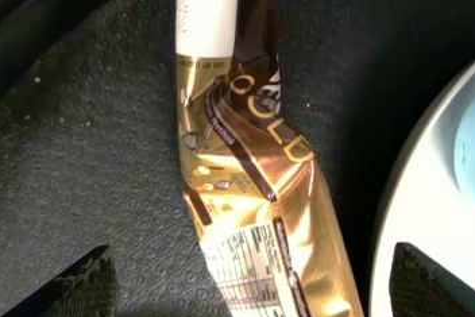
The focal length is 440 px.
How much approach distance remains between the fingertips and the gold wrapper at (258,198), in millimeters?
26 millimeters or so.
